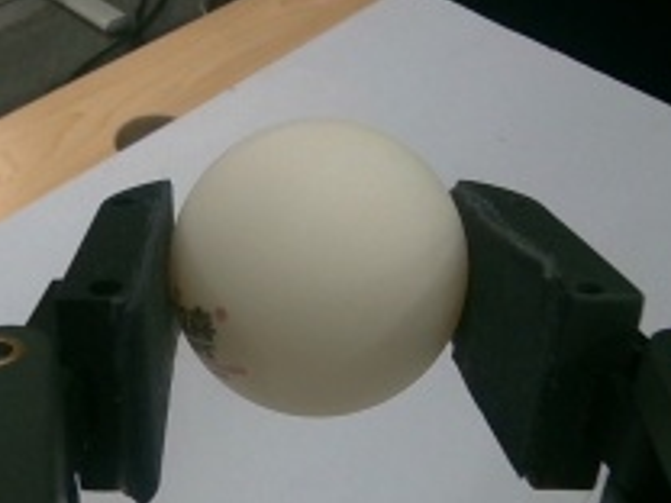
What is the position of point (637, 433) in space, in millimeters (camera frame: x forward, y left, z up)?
(81, -34, -21)

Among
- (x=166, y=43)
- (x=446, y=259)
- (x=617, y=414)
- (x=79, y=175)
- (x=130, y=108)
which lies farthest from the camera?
(x=166, y=43)

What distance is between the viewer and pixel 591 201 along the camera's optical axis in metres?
0.419

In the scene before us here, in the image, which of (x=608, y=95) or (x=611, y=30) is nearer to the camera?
(x=608, y=95)

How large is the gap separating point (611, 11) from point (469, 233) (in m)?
1.144

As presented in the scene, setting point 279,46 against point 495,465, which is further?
point 279,46

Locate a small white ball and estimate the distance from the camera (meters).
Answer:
(317,266), 0.097 meters

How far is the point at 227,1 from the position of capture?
155.5cm

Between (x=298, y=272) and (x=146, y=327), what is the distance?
0.076 feet

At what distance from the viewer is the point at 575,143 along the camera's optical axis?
17.86 inches

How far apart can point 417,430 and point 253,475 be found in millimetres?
74

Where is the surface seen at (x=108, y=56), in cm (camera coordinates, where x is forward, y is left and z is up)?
(165.6, 54.4, 46.5)

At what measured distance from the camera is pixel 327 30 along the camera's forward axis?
554 mm

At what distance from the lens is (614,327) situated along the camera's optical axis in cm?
8.4

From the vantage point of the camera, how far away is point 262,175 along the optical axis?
10.3 cm

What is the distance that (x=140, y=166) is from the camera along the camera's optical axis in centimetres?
40.1

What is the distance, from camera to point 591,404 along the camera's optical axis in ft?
0.288

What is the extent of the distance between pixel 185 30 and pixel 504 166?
26.8 centimetres
